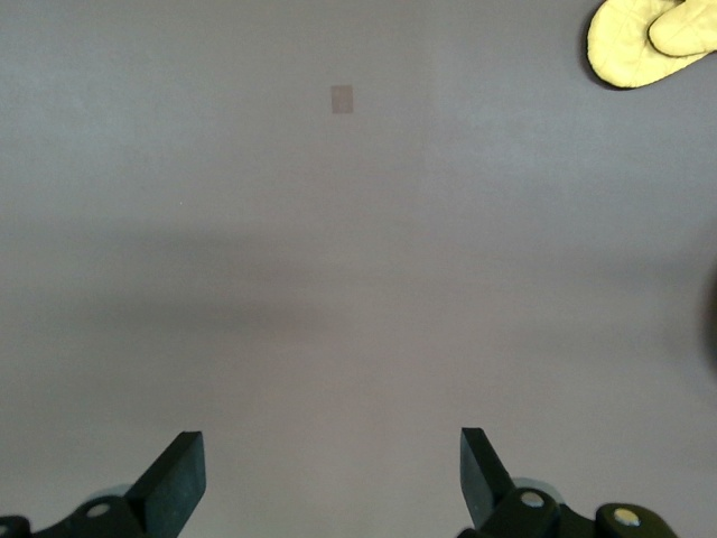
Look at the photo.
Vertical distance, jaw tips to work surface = 14.4 inches.
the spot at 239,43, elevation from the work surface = 0.0 inches.
